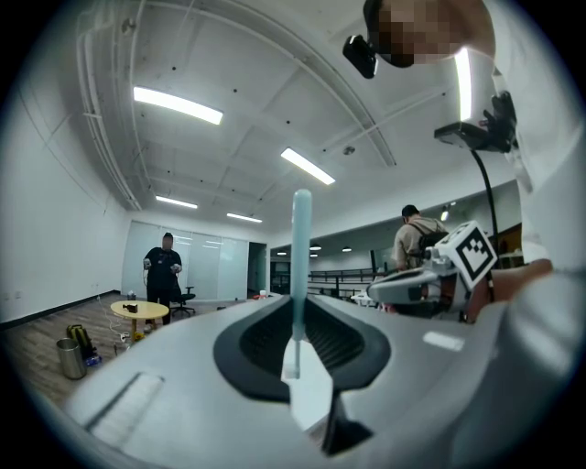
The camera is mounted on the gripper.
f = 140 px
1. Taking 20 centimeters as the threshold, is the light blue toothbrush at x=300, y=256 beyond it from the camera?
No
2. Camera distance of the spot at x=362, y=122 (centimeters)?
193.1 centimeters
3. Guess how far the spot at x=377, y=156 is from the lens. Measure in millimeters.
2811 millimeters
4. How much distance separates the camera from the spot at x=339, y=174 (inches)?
141.8 inches
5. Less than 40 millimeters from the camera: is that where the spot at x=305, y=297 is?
No
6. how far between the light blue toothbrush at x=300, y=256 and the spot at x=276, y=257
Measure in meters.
6.359 meters
